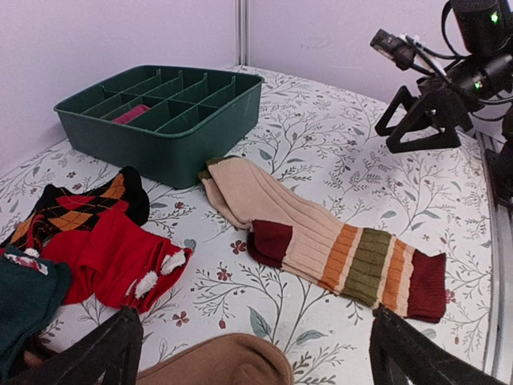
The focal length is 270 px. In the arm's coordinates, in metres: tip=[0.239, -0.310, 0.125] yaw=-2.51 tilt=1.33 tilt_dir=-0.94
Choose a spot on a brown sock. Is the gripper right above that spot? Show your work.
Brown sock: pixel (232, 358)
Where the gripper would land: (251, 379)
Offset right in the picture ~ -0.014 m
Offset up in the picture ~ 0.016 m
Picture right, in the arm's axes = (cos(yaw), sin(yaw)) = (cos(-2.51), sin(-2.51)) = (-0.807, -0.590)
Picture up, in the arm's axes = (-sin(yaw), cos(yaw)) = (0.590, -0.807)
Move = offset right * picture right + offset up * picture up = -0.014 * (-0.807, -0.590) + 0.016 * (0.590, -0.807) = (0.021, -0.005) m
Target = tip + move = (0.239, -0.310) + (0.021, -0.005) = (0.260, -0.315) m
Length of the move = sqrt(0.021**2 + (-0.005)**2) = 0.022 m
Lined up (within 0.02 m)? 0.022 >= 0.02, so no
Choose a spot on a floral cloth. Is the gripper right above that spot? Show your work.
Floral cloth: pixel (314, 138)
Where the gripper would land: (251, 379)
Offset right in the picture ~ 0.100 m
Offset up in the picture ~ 0.355 m
Picture right, in the arm's axes = (cos(yaw), sin(yaw)) = (cos(-2.51), sin(-2.51)) = (-0.807, -0.590)
Picture up, in the arm's axes = (-sin(yaw), cos(yaw)) = (0.590, -0.807)
Move = offset right * picture right + offset up * picture up = 0.100 * (-0.807, -0.590) + 0.355 * (0.590, -0.807) = (0.129, -0.345) m
Target = tip + move = (0.239, -0.310) + (0.129, -0.345) = (0.368, -0.655) m
Length of the move = sqrt(0.129**2 + (-0.345)**2) = 0.368 m
Lined up (within 0.02 m)? 0.368 >= 0.02, so no
